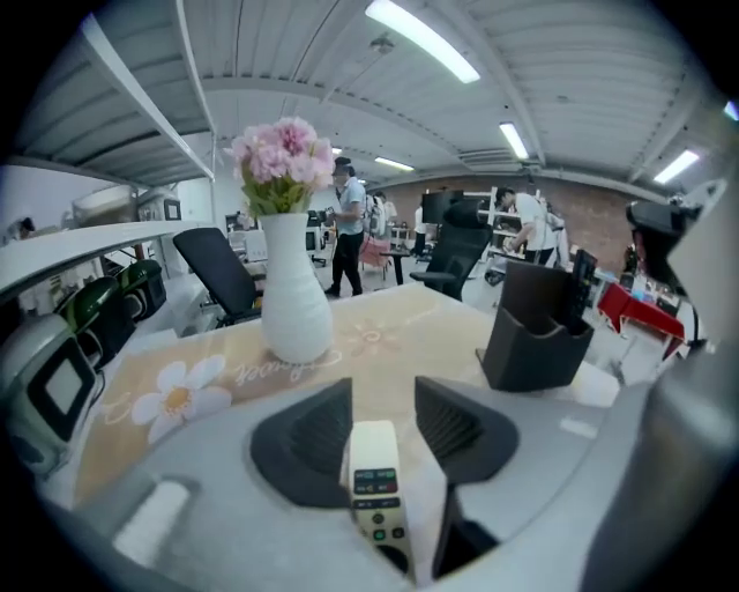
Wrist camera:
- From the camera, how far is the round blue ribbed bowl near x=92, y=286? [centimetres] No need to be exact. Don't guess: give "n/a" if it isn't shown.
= n/a
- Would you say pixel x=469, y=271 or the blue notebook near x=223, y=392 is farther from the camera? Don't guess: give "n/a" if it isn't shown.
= n/a
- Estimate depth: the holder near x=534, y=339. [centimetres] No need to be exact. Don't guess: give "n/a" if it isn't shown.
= 17
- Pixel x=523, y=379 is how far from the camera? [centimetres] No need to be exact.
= 18
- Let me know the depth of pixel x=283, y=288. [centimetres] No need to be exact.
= 20
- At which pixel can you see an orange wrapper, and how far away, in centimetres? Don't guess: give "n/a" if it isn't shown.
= n/a
